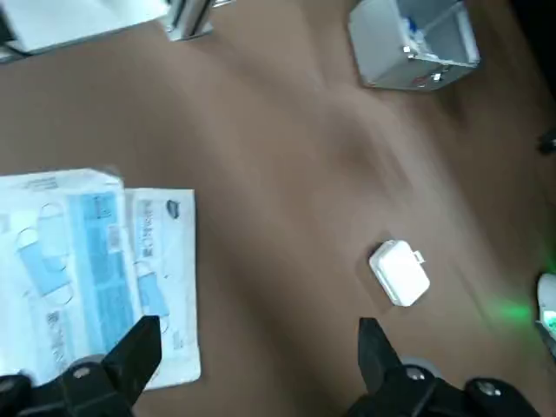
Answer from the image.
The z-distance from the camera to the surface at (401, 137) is 732mm.
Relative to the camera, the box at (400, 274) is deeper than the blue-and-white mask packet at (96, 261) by 219mm.
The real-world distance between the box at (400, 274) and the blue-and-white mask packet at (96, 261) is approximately 479mm.
